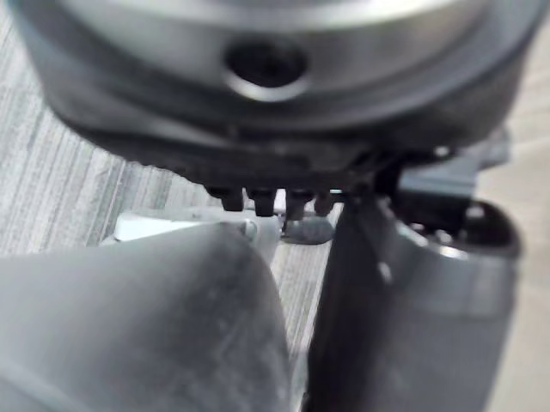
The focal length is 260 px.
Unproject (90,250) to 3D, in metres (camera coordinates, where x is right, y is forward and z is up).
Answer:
(-0.054, 0.070, -0.008)

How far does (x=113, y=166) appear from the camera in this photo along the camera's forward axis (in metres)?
0.560

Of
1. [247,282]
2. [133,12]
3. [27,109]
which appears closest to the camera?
[133,12]

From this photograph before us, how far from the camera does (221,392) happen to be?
60 mm

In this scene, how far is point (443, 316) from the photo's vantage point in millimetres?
43

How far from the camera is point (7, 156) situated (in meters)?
0.538

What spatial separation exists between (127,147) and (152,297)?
0.038m

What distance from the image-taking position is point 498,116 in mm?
56

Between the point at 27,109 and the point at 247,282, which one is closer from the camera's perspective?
the point at 247,282

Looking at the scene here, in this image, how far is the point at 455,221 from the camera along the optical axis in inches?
2.11

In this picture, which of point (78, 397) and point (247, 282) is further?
point (247, 282)

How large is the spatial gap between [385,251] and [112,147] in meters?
0.066

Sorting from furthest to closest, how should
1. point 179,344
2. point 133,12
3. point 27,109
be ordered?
point 27,109 > point 179,344 > point 133,12

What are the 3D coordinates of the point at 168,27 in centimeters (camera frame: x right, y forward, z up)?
(-1.9, 4.0, 3.1)

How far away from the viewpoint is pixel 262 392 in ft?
0.232

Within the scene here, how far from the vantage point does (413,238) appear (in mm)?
46

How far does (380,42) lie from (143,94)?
0.042 metres

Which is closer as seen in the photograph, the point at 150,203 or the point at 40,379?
the point at 40,379

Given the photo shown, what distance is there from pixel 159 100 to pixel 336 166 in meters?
0.040

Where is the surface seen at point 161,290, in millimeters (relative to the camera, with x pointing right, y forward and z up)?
(-34, 70, -19)

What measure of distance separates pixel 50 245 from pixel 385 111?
76.0 centimetres

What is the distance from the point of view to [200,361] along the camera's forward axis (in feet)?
0.201

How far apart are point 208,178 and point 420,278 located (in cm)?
6.0
